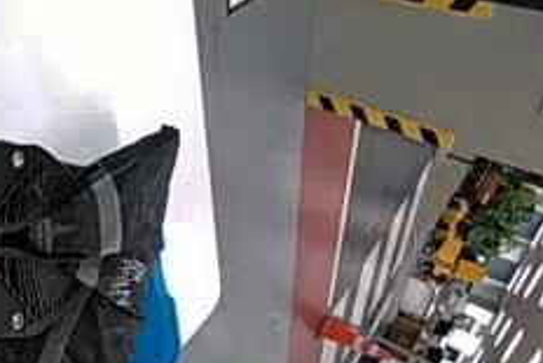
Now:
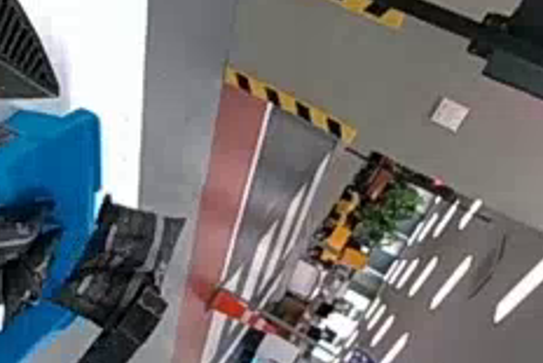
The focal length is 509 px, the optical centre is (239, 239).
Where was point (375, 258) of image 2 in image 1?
[494, 267]
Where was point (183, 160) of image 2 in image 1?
[274, 190]
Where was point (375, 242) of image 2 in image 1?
[492, 250]
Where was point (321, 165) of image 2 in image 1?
[422, 176]
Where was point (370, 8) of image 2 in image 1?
[456, 4]
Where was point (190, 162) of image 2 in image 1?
[281, 191]
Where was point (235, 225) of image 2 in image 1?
[336, 248]
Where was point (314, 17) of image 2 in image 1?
[393, 25]
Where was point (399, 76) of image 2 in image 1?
[496, 71]
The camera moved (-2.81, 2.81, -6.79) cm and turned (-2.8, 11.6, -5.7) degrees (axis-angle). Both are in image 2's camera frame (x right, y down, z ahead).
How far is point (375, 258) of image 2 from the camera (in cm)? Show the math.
Same point in image 1: (494, 267)
Lens distortion: small
Without the rotation = (494, 267) rotated by (2.8, -11.6, 5.7) degrees = (373, 259)
Parallax in x = 373 − 375 = -2 px, too small to triangulate
Estimated depth ≈ 1051.7 cm
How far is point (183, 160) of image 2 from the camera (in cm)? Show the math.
Same point in image 1: (274, 190)
Lens distortion: small
Without the rotation = (274, 190) rotated by (2.8, -11.6, 5.7) degrees = (177, 163)
Parallax in x = 177 − 183 = -6 px, too small to triangulate
Estimated depth ≈ 299.7 cm
